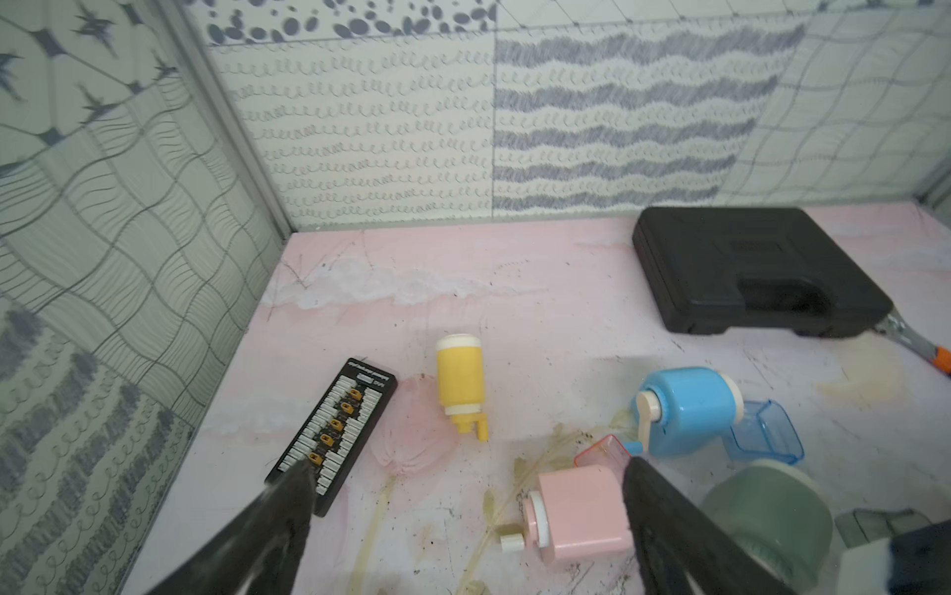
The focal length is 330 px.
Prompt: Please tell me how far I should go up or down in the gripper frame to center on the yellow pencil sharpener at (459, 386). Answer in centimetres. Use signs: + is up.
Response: -13.1

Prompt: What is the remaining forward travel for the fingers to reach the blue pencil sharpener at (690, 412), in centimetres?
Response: 15.1

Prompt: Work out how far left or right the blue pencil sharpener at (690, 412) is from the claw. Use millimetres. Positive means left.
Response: -193

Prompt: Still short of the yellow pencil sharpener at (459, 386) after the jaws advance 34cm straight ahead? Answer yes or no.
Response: No.

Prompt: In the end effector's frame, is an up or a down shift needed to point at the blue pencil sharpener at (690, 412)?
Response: down

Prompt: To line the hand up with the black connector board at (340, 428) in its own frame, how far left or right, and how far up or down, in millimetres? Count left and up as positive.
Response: 138, -198

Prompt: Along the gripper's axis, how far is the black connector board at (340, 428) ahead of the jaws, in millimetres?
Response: 193

